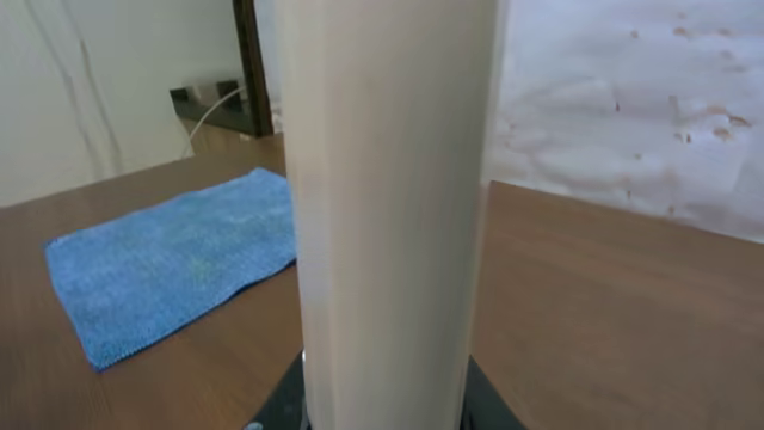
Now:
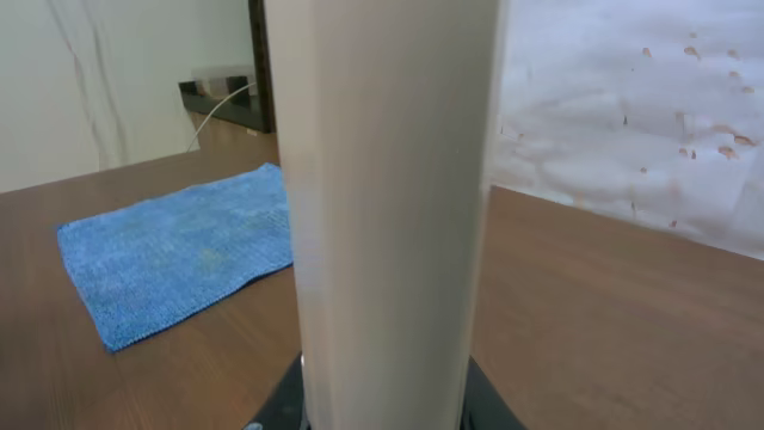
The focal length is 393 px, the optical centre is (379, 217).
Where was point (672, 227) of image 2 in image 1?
[670, 214]
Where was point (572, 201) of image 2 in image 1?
[568, 191]
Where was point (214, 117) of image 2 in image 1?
[206, 123]
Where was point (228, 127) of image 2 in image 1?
[221, 132]
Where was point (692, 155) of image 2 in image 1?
[687, 139]
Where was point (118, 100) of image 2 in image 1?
[110, 111]
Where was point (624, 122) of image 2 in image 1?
[617, 108]
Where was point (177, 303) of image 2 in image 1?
[166, 317]
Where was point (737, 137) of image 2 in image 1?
[732, 119]
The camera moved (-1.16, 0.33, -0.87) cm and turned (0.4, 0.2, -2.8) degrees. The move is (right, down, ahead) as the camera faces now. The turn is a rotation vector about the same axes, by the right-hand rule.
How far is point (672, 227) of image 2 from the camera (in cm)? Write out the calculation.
In image 1: (670, 214)
Lens distortion: small
With the camera's turn undone = (670, 214) rotated by (-0.4, -0.2, 2.8) degrees = (668, 231)
Disparity in x = 668 − 672 = -4 px, too small to triangulate
Depth ≈ 41.8 cm
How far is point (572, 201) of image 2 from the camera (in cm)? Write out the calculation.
In image 1: (568, 191)
Lens distortion: small
With the camera's turn undone = (568, 191) rotated by (-0.4, -0.2, 2.8) degrees = (567, 203)
Disparity in x = 567 − 572 = -5 px, too small to triangulate
Depth ≈ 48.8 cm
